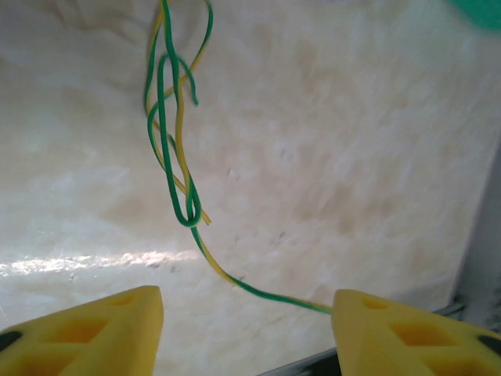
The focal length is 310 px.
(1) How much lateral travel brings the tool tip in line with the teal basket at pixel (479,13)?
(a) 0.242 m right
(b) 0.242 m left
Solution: (a) 0.242 m right
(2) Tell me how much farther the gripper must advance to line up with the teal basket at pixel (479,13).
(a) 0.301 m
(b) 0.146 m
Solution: (a) 0.301 m
